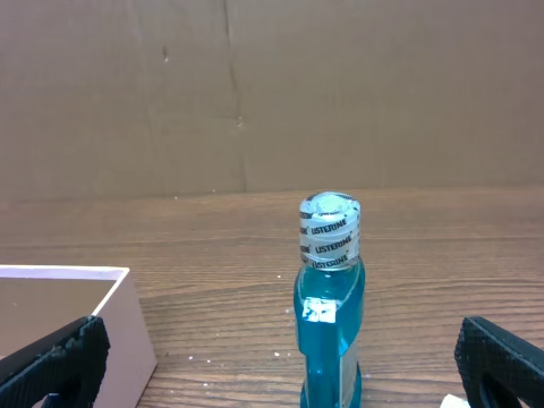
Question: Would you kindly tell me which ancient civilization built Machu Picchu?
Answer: The Inca civilization

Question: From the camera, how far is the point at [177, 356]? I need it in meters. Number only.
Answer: 0.329

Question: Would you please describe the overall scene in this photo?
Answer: A bottle of blue-green Listerine stands on a wood-grain surface in front of a plain brown backdrop. Part of an open, pale box is visible on the left. Dark gripper fingers show at the lower left and right edges, and small white specks are scattered on the surface.

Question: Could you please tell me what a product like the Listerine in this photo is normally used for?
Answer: It is normally used for rinsing the mouth to freshen breath and help keep teeth and gums clean.

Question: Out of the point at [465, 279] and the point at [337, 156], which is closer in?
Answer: point at [465, 279]

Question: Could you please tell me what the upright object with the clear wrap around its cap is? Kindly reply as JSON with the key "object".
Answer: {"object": "bottle"}

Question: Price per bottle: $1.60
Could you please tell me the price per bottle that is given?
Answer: $1.60 per bottle

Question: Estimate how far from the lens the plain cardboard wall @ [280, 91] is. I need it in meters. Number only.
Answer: 0.563

